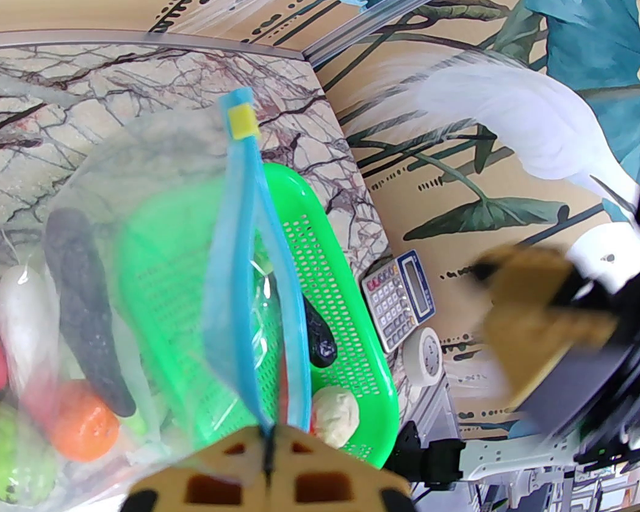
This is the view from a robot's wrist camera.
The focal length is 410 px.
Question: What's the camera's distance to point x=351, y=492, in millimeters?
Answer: approximately 64 millimeters

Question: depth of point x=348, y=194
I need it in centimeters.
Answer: approximately 72.7 centimeters

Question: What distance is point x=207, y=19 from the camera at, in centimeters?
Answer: approximately 51.3 centimeters

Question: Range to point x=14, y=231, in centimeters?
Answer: approximately 27.4 centimeters

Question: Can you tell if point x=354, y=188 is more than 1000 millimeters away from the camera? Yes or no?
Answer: no

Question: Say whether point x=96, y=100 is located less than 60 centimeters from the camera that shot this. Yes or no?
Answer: yes

